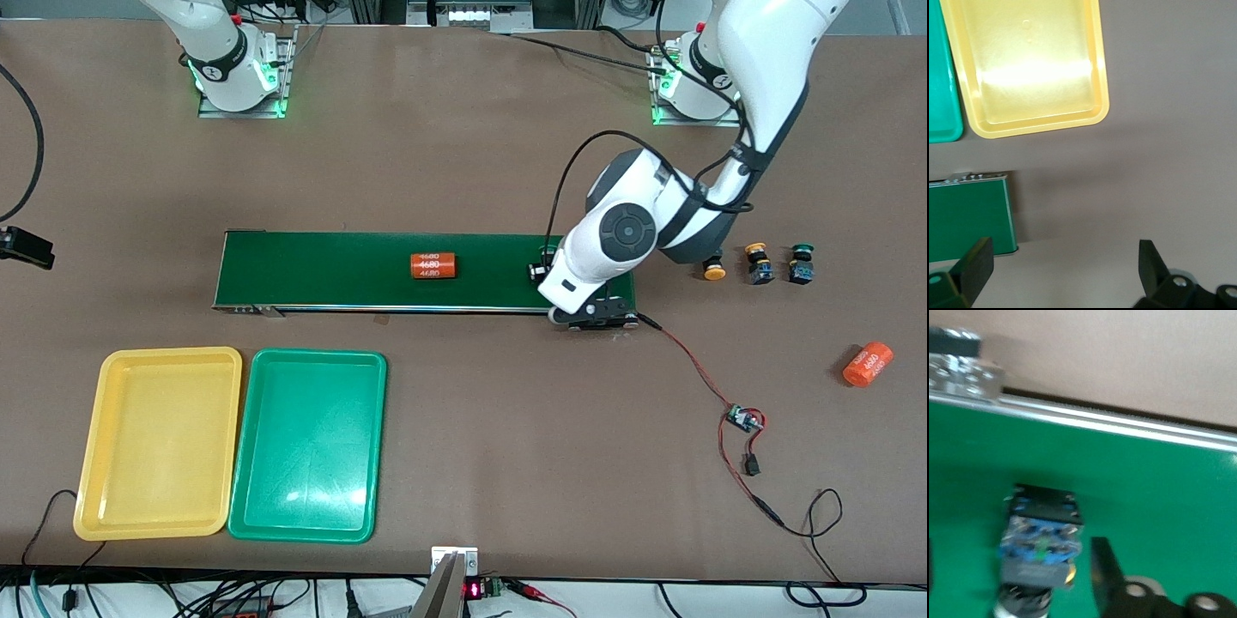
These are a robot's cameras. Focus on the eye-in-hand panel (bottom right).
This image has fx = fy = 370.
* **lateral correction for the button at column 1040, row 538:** right
